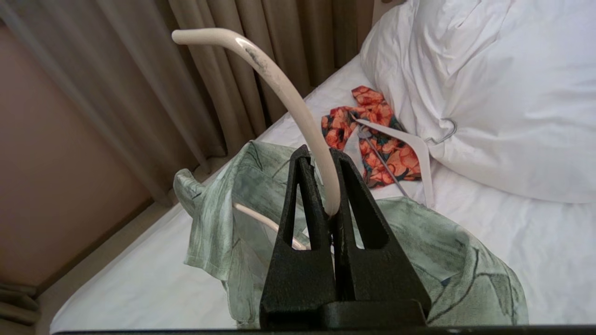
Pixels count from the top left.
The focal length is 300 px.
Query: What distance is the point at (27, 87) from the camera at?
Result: 46.3 inches
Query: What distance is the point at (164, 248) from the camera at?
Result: 33.4 inches
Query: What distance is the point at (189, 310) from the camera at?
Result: 28.7 inches
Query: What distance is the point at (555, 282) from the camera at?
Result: 26.0 inches
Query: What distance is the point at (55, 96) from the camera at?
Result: 49.5 inches
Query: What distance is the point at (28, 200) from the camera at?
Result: 52.4 inches
